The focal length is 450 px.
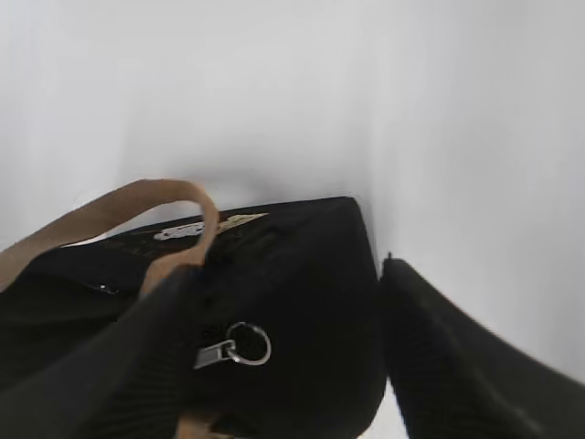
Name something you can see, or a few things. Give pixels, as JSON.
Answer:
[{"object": "ring", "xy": [232, 351]}, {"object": "light label", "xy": [197, 227]}]

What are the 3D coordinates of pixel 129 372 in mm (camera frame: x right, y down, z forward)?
(-26, 27, 71)

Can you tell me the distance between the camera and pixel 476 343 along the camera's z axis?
0.080 m

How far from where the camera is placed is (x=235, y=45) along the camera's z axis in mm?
386

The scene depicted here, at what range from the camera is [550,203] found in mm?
323

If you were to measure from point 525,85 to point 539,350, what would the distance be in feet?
0.628

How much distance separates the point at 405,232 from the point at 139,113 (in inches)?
10.11

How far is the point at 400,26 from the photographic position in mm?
350

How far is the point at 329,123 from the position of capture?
1.195ft

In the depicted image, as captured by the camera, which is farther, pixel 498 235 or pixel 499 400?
pixel 498 235

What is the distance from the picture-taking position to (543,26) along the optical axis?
0.323 m

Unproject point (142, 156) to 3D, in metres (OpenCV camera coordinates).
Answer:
(-0.138, -0.042, 0.407)

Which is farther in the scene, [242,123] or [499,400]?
[242,123]

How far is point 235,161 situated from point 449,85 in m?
0.182

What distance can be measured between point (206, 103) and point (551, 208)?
0.935ft

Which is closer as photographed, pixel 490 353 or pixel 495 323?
pixel 490 353

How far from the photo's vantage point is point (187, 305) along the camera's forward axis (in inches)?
3.79

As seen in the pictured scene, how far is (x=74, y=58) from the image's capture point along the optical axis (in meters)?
0.428
